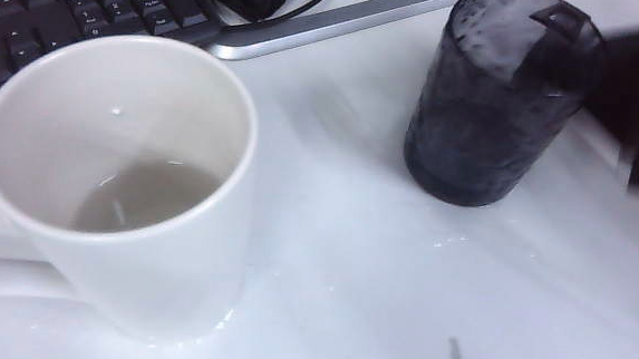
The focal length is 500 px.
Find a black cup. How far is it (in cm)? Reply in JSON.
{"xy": [520, 58], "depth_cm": 22.8}
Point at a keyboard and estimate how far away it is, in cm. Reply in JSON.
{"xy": [17, 5], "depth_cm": 32.6}
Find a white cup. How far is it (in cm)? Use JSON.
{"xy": [116, 145], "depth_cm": 21.6}
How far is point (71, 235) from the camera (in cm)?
13.8
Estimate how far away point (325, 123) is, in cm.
32.9
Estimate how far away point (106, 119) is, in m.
0.203
